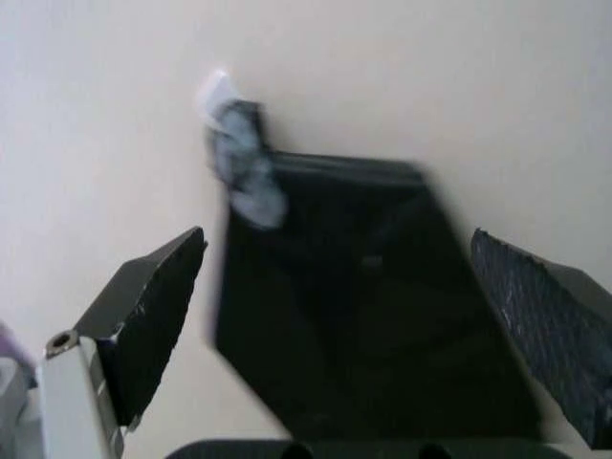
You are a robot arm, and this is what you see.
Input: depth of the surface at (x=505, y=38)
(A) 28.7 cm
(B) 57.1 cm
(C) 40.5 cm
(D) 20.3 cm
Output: (A)
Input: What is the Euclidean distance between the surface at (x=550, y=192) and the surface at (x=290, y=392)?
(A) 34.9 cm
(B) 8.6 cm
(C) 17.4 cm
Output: (A)
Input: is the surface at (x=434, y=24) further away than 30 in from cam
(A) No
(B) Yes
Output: (A)
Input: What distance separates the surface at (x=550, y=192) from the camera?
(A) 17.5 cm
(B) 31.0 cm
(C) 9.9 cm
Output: (B)
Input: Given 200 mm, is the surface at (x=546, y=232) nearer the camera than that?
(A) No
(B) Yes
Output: (A)
